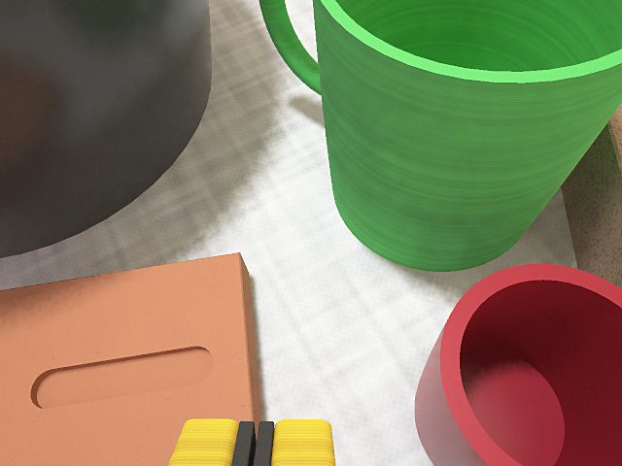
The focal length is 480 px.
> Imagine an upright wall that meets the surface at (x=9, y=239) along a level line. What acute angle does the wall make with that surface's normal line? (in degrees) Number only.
78
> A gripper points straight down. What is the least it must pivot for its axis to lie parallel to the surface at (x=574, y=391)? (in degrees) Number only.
2
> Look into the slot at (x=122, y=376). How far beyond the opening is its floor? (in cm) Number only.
0.3
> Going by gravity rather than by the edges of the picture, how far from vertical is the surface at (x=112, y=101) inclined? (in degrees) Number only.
10
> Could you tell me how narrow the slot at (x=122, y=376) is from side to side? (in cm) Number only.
1.2
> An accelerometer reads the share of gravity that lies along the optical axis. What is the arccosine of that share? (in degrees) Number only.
29
